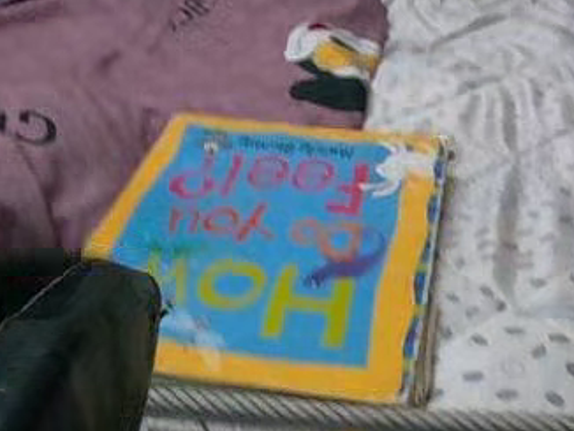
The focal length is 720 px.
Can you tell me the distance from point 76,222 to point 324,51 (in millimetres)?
255

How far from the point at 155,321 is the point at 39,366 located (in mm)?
36

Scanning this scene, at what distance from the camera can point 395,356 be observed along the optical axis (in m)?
0.296

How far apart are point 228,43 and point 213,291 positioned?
0.310m

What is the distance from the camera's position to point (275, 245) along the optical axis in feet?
1.184

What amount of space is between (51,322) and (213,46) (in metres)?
0.538

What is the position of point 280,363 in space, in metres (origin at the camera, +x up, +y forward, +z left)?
(-0.062, 0.300, 0.002)

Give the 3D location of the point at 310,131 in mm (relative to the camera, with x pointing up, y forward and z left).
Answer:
(51, 438, -15)

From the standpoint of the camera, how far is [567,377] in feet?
0.902

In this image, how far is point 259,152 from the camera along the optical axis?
1.390ft

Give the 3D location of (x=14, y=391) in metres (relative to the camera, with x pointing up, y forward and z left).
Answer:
(-0.016, 0.065, 0.024)

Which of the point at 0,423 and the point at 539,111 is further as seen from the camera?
the point at 539,111

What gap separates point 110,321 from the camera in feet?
0.267

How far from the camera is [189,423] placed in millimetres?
292

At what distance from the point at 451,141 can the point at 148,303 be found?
0.389 m

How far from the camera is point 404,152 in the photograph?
0.415 m

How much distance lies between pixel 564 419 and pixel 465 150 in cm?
22.6

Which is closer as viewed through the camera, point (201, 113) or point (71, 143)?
point (71, 143)

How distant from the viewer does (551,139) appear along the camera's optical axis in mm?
439

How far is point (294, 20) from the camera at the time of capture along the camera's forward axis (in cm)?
60.7

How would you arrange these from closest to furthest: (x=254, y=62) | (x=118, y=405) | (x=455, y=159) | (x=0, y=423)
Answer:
(x=0, y=423) < (x=118, y=405) < (x=455, y=159) < (x=254, y=62)

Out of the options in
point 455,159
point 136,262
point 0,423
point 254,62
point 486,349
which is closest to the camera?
point 0,423

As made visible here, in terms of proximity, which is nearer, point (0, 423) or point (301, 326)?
point (0, 423)
